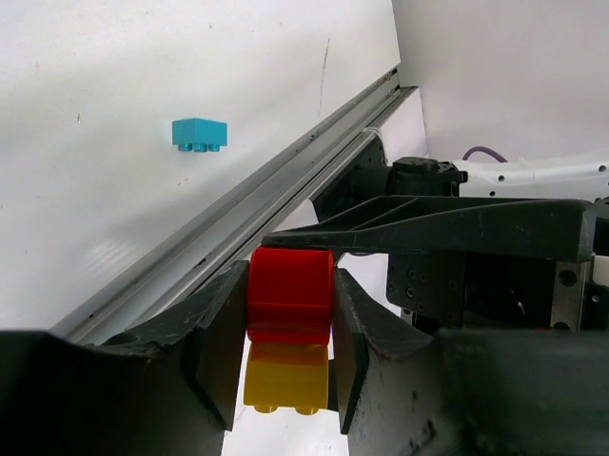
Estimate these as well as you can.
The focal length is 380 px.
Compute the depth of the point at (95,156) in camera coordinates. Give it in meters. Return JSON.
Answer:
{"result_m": 0.257}
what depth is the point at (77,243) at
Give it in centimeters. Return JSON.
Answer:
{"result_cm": 25.3}
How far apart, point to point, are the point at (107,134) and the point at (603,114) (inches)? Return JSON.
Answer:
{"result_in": 26.7}
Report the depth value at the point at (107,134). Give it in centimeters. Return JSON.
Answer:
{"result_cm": 26.2}
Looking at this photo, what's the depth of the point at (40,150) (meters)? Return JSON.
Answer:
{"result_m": 0.230}
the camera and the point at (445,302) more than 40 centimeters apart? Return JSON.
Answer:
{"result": false}
